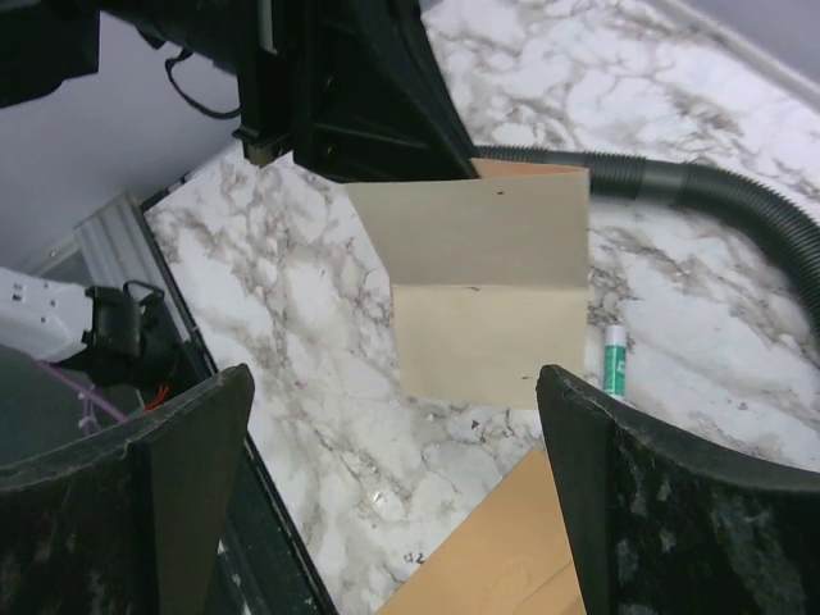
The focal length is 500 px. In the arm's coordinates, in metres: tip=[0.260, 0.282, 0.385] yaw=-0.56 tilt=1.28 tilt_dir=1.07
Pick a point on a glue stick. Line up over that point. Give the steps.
Glue stick: at (616, 333)
Spot straight below the gripper: (492, 478)
Gap right in the image ≈ 0.131 m
Gap up in the image ≈ 0.127 m
Image right, in the arm's axes = (cos(yaw), sin(yaw)) = (cos(-0.56), sin(-0.56)) = (0.847, -0.531)
Image up, in the arm's axes = (-sin(yaw), cos(yaw)) = (0.531, 0.847)
Move = gap right · image right + gap up · image up = 0.131 · (0.847, -0.531) + 0.127 · (0.531, 0.847) = (0.178, 0.038) m
Goal = tip + move = (0.260, 0.282) + (0.178, 0.038) = (0.438, 0.320) m
Length of the move = √(0.178² + 0.038²) = 0.182 m
Lined up before the move (within 0.02 m)? 0.182 ≥ 0.02, so no
